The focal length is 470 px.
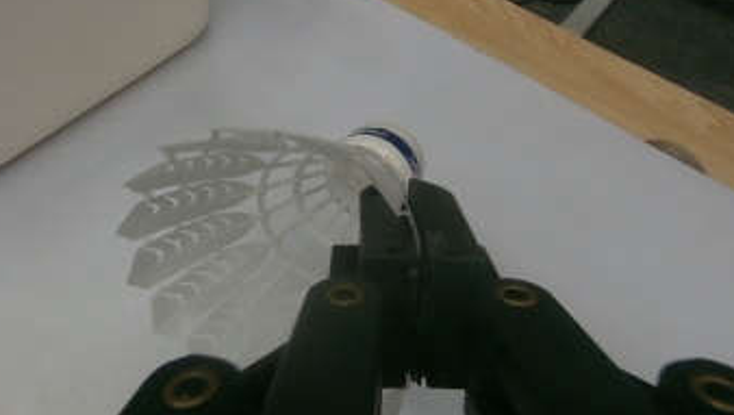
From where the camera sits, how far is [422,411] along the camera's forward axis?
218mm

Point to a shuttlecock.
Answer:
(255, 218)

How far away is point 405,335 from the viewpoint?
0.081 metres

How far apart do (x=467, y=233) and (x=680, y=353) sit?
0.223 metres

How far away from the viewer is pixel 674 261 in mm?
272

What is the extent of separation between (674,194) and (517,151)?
0.099 metres

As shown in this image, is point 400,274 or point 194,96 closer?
point 400,274

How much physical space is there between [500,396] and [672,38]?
1.657m

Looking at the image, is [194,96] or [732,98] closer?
[194,96]

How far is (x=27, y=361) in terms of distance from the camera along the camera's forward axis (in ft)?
0.682

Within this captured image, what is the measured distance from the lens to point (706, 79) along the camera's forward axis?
1305 millimetres

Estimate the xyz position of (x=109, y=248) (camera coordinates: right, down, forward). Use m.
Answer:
(-0.131, 0.021, 0.238)

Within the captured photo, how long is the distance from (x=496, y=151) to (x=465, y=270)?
231mm

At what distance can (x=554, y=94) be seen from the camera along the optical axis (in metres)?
0.324

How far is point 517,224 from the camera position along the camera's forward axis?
272mm

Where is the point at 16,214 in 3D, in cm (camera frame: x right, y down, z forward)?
(-18.3, 0.3, 24.0)

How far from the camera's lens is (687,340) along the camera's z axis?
9.82 inches

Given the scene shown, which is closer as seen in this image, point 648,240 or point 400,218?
point 400,218
